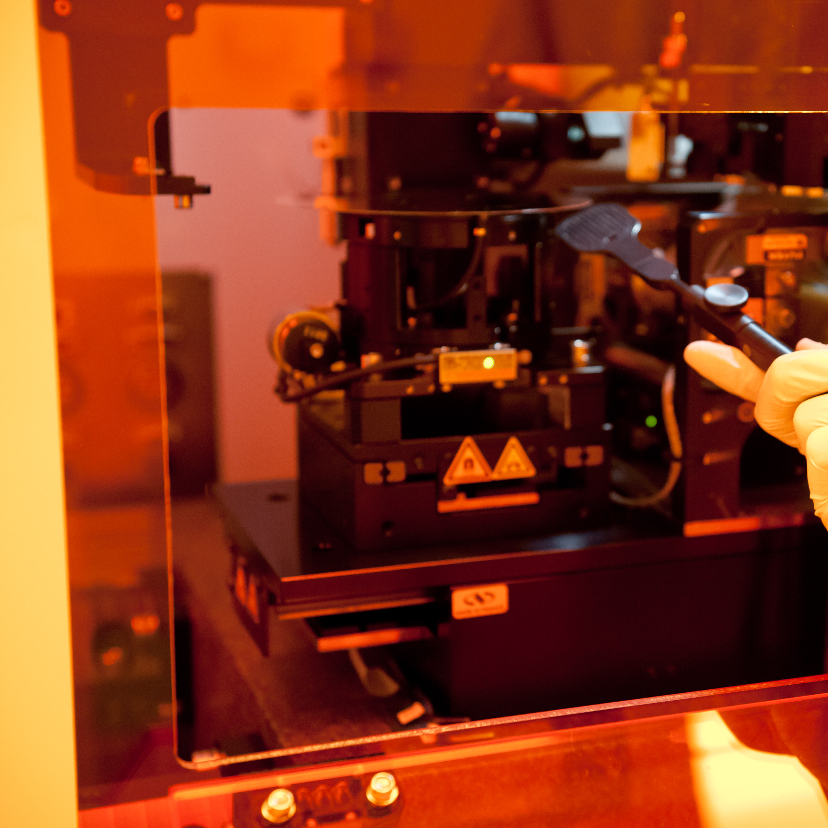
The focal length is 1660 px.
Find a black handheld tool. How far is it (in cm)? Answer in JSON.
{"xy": [666, 277], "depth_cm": 69.4}
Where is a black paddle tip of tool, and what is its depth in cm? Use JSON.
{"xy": [599, 228], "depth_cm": 73.0}
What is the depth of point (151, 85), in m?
0.531
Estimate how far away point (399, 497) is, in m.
0.751
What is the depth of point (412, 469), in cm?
75.2
